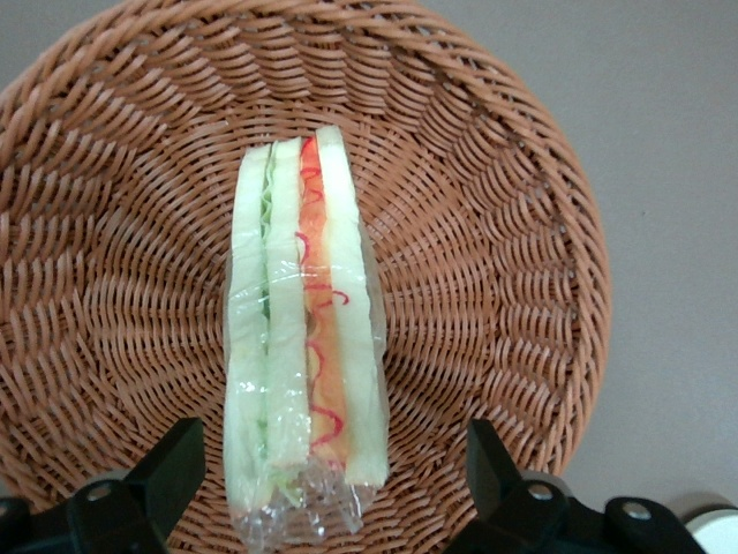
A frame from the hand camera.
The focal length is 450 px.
1. In the end effector frame, what up/down move lines me up with the sandwich at 303,336 (centimeters)?
3.7 centimetres up.
2. Do I correct left or right to get aligned with the sandwich at 303,336?
Left.
